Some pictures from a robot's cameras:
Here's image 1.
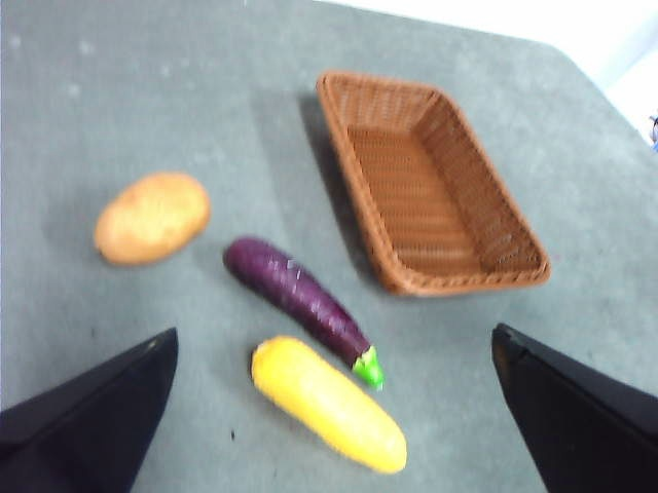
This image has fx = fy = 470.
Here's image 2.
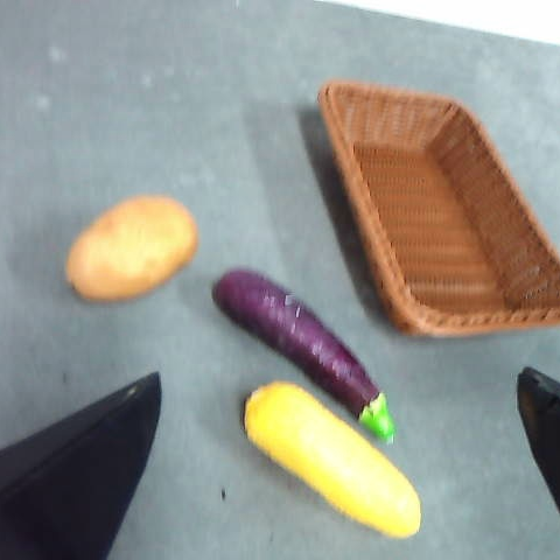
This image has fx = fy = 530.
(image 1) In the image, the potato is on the left.
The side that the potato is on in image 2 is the left.
